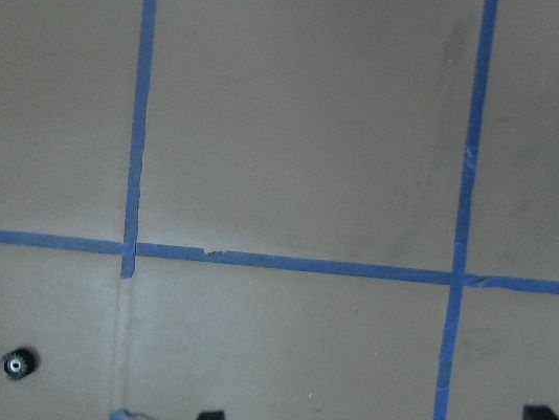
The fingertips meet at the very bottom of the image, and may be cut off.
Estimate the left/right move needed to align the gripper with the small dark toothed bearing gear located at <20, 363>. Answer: For the small dark toothed bearing gear located at <20, 363>: 248 mm left.
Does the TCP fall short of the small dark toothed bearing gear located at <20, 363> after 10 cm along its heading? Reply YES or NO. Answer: YES
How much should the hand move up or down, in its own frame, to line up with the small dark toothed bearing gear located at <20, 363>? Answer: For the arm to point straight at the small dark toothed bearing gear located at <20, 363>, its up/down shift in the tool frame is 54 mm down.
